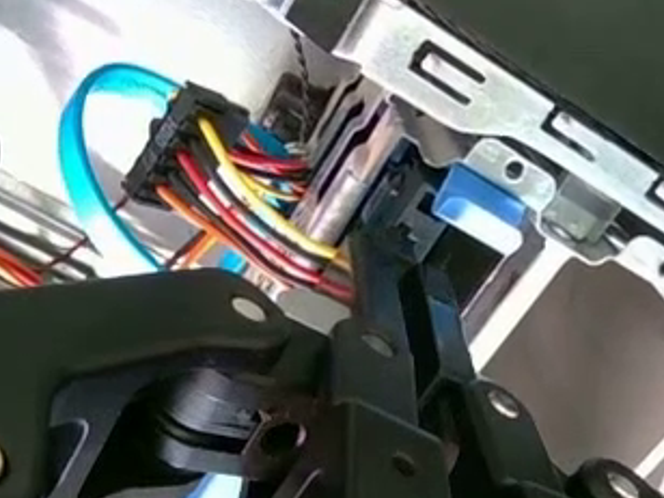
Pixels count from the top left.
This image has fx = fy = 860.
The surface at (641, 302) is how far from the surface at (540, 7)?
12.2 centimeters.
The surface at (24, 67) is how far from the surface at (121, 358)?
24.3 centimeters.
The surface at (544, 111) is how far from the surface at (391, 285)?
3.7 centimeters.
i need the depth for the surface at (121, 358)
9.0 centimeters.
